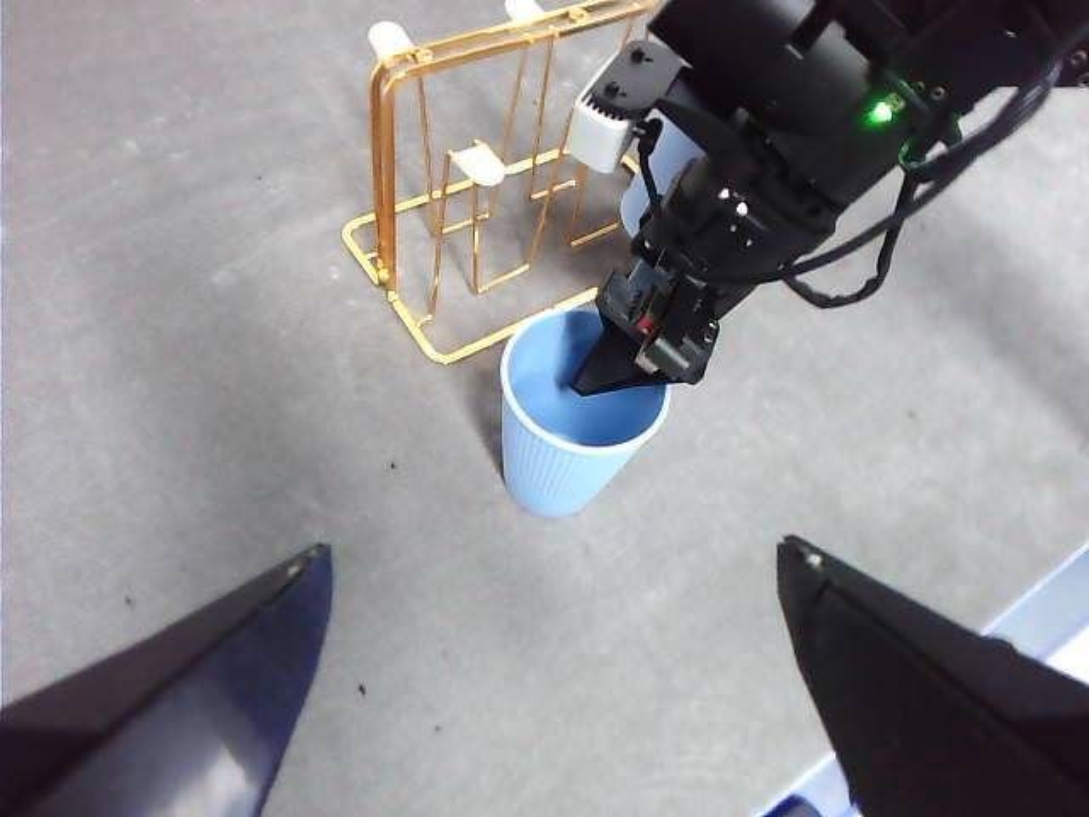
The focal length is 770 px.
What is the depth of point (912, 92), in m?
0.266
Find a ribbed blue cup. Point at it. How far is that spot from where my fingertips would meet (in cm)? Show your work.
Where the fingertips would meet: at (556, 565), depth ≈ 13.3 cm
Ribbed blue cup: at (547, 468), depth ≈ 38.8 cm
Ahead = object depth - fingertip depth = 38.8 - 13.3 = 25.5 cm
Right of the fingertips ≈ -0.5 cm
Down from the fingertips ≈ 0.3 cm
Distance = √(ahead² + right² + down²) = √(25.5² + (-0.5)² + 0.3²) = 25.5 cm
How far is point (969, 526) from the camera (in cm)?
49.7
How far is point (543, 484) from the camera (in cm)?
40.6
